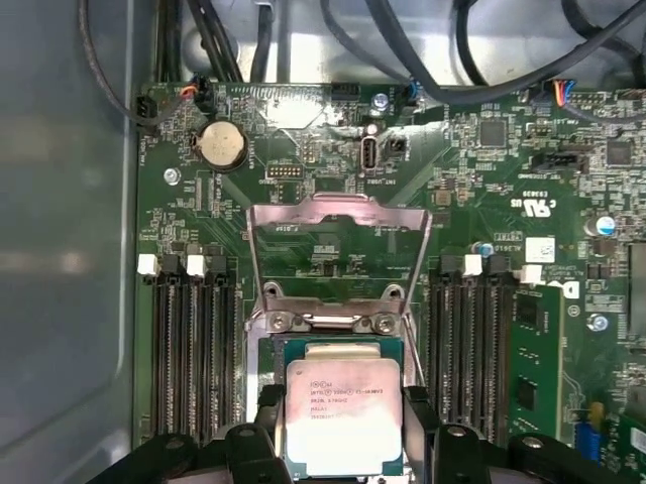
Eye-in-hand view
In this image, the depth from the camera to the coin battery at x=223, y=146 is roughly 7.0 in.
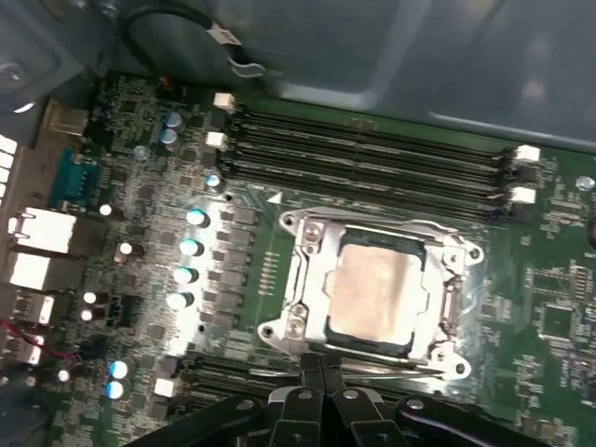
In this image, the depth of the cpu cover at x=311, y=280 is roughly 7.0 in.
